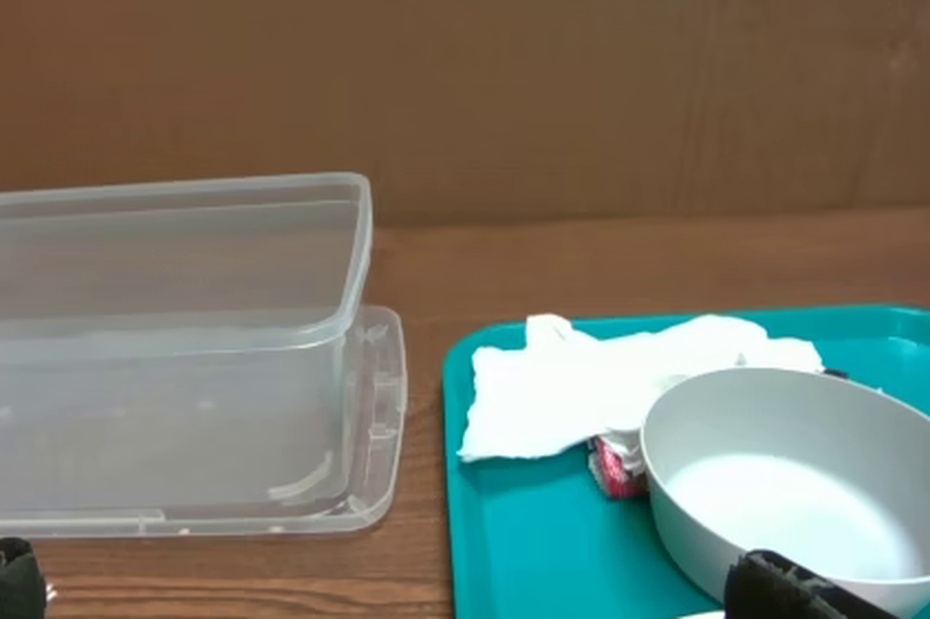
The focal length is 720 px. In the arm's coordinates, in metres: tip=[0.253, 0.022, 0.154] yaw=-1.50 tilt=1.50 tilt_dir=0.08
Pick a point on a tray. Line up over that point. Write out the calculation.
Tray: pixel (569, 580)
Going straight down, the gripper lands: below the picture
Offset right in the picture: about 0.064 m
Offset up in the picture: about 0.132 m
Picture right, in the arm's axes = (cos(yaw), sin(yaw)) = (cos(-1.50), sin(-1.50)) = (0.071, -0.997)
Picture up, in the arm's axes = (-sin(yaw), cos(yaw)) = (0.997, 0.071)
Move = offset right * picture right + offset up * picture up = 0.064 * (0.071, -0.997) + 0.132 * (0.997, 0.071) = (0.136, -0.054) m
Target = tip + move = (0.253, 0.022) + (0.136, -0.054) = (0.389, -0.032) m
Distance to move = sqrt(0.136^2 + (-0.054)^2) = 0.146 m
Lined up to begin with (within 0.02 m)? 0.146 >= 0.02, so no
